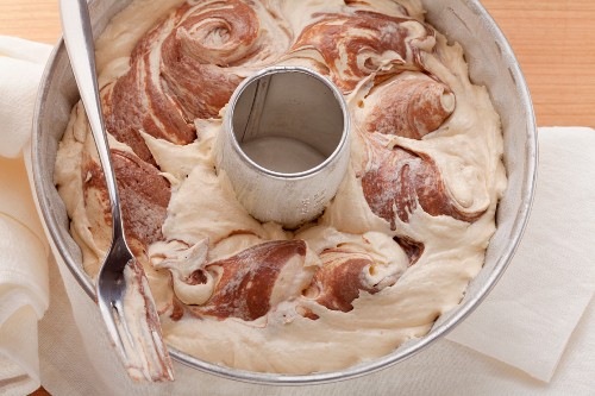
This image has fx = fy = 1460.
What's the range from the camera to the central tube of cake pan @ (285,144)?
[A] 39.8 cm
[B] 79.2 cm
[B]
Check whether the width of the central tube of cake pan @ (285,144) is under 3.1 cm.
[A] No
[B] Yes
[A]
